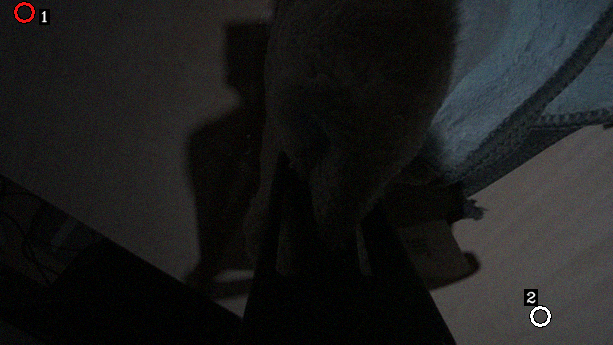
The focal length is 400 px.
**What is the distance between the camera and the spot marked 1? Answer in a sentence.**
I'd say 16.6 cm.

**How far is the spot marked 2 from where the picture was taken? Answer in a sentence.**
That's 20.4 cm.

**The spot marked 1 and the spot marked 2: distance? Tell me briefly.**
28.5 cm

